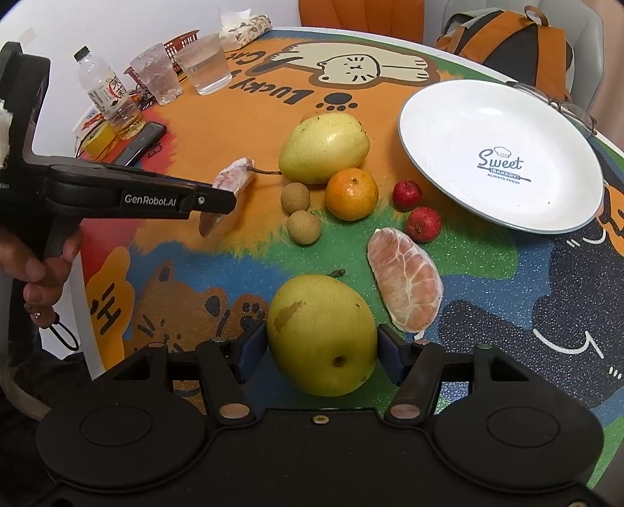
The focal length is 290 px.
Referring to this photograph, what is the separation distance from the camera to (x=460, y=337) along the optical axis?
175 millimetres

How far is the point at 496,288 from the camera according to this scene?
0.184 m

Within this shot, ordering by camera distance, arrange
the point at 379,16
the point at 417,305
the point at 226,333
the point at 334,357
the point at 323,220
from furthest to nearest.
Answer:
the point at 379,16 → the point at 323,220 → the point at 226,333 → the point at 417,305 → the point at 334,357

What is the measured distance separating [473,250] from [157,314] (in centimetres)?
27.7

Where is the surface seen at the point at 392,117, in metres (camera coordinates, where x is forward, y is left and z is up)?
(0.296, -0.081, 0.159)

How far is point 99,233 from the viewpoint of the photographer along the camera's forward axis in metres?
0.323

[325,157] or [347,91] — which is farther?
[347,91]

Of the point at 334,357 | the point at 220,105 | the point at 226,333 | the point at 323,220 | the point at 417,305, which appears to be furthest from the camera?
the point at 220,105

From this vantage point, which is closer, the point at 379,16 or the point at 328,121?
the point at 328,121

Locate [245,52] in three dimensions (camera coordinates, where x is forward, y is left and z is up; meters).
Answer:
(0.529, 0.172, 0.469)

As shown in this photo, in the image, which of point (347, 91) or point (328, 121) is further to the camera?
point (347, 91)

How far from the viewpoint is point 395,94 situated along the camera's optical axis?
31.8cm

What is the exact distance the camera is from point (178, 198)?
14.1cm

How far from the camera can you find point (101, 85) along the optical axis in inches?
13.23

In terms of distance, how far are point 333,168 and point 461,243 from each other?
0.388ft

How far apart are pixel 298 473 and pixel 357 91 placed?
1.298 feet

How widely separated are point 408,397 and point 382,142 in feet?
0.874

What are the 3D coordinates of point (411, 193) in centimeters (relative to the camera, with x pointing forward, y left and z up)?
(21.6, -7.1, 5.0)

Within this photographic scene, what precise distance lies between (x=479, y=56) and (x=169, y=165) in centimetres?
64.5

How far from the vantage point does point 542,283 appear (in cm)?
17.5

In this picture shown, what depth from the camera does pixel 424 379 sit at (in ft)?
0.229

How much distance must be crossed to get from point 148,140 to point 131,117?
0.127 m

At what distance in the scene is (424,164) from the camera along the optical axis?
0.213 meters
